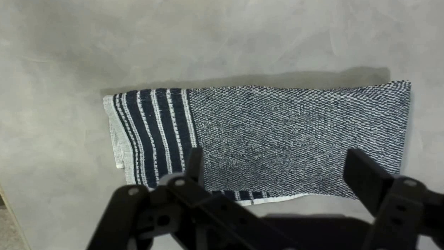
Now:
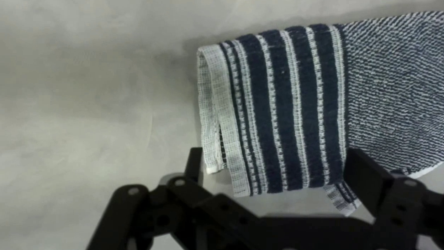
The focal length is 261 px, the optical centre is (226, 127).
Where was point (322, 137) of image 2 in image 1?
[182, 158]
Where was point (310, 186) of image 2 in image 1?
hidden
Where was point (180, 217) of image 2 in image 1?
on the gripper
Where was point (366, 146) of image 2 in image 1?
[216, 170]
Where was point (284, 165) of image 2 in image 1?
[157, 172]
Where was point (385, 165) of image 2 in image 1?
[233, 186]
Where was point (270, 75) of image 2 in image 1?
[143, 116]
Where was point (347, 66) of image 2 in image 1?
[192, 117]
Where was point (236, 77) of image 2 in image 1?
[122, 115]
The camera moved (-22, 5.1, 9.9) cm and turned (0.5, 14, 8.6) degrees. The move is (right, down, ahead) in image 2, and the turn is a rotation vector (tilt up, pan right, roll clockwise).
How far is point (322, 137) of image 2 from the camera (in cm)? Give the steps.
In image 1: (182, 158)
Lens distortion: small
Without the rotation = (182, 158) rotated by (-0.5, -14, -8.6) degrees = (118, 174)
Parallax in x = 118 - 322 = -204 px
Pixels from centre = 118 - 226 = -108 px
Depth = (focal length * move right - pixels from centre * move ahead) / parallax = (261 * (-22) - (-108) * 9.9) / (-204) = (-5742 - (-1069.2)) / (-204) = -4672.8 / (-204) = 22.9 cm
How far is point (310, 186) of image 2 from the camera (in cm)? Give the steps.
In image 1: hidden, so can't triangulate
Depth by eye ≈ 24.0 cm
